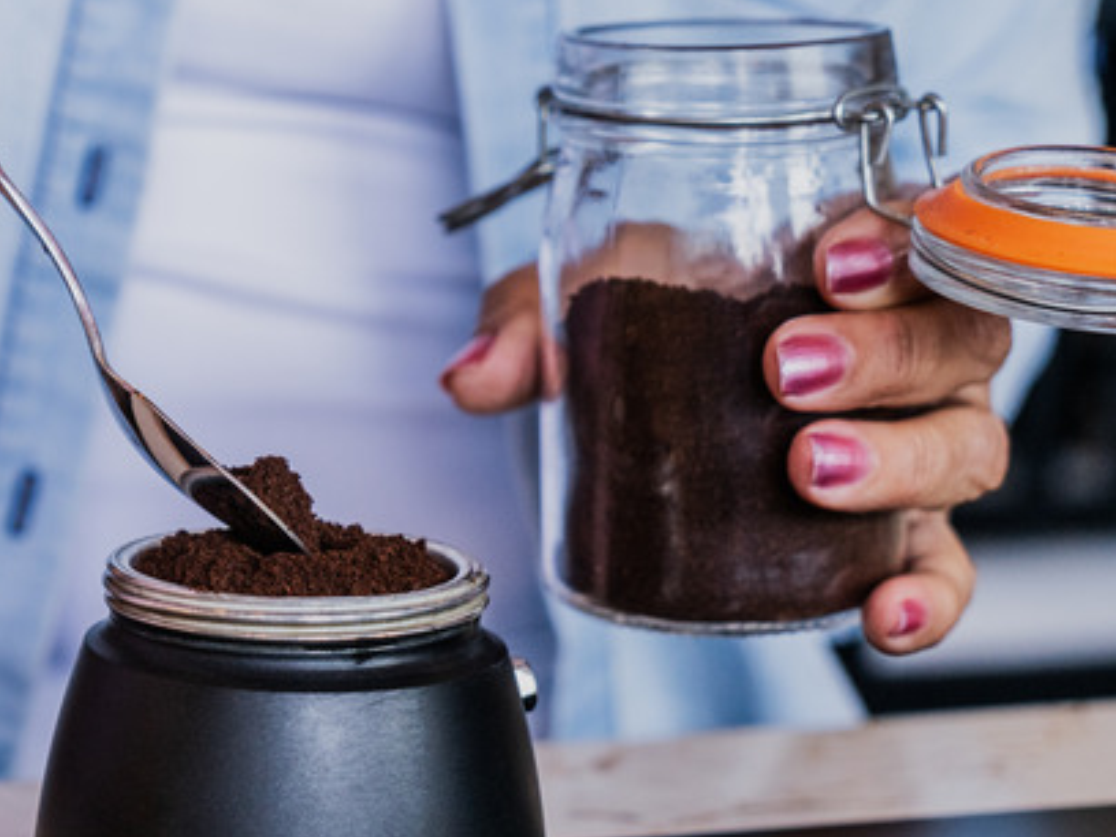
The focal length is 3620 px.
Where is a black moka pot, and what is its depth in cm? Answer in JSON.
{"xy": [294, 802], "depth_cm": 61.6}
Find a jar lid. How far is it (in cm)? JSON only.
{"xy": [1095, 244], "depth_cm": 64.8}
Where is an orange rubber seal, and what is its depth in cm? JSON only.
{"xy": [1090, 231], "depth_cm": 64.8}
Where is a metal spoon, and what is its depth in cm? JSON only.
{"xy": [135, 400], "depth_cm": 67.2}
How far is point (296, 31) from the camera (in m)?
0.893
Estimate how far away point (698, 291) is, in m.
0.720
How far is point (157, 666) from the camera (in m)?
0.627
